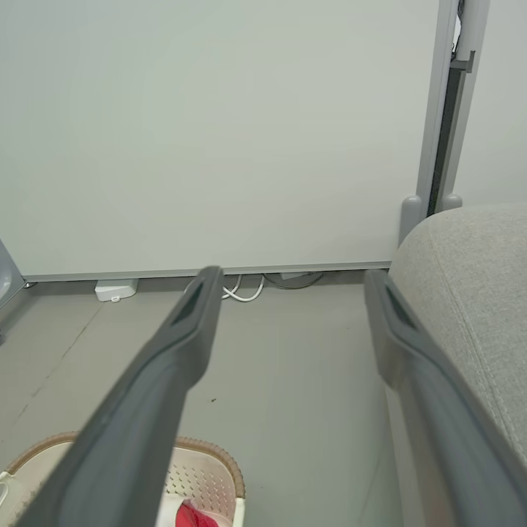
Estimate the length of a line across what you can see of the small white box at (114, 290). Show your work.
Physical size ≈ 9.8 cm
Edges: (95, 291), (136, 289)
Size in the image = √((136 - 95)² + (291 - 289)²) = 41 px
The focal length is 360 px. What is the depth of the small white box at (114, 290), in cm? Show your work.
Depth = focal length · physical size / size in the image = 360 · 9.8 / 41 = 86.0 cm
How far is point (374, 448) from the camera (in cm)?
55.3
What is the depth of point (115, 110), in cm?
64.1
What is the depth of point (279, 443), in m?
0.568
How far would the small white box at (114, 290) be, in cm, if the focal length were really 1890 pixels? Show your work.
Depth = focal length · physical size / size in the image = 1890 · 9.8 / 41 = 451.8 cm
